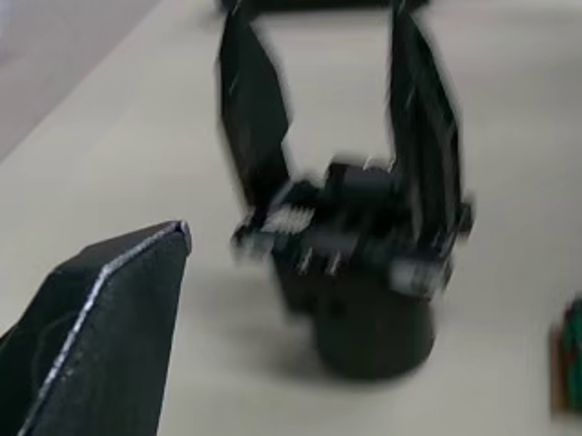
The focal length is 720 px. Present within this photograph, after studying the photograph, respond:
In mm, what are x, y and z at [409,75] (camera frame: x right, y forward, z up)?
(32, 191, 38)

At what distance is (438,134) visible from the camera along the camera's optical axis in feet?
0.66

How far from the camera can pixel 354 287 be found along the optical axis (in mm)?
228

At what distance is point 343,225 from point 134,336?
0.534 feet

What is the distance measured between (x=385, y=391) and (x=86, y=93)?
1.086 ft

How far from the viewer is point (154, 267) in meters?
0.09

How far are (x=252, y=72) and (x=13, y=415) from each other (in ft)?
0.56

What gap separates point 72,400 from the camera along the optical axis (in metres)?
0.07

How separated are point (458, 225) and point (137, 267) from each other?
0.16m

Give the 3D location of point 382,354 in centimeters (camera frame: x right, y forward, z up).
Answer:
(3.2, 24.9, -4.7)

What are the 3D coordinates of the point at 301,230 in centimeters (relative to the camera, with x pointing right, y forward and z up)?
(0.4, 24.4, -0.4)

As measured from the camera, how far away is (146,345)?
3.44 inches

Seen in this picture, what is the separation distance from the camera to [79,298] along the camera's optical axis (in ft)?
0.24

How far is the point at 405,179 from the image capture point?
0.691 feet

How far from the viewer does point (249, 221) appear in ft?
0.83

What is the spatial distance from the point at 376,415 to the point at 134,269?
7.49 inches

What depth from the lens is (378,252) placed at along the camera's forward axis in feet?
0.75
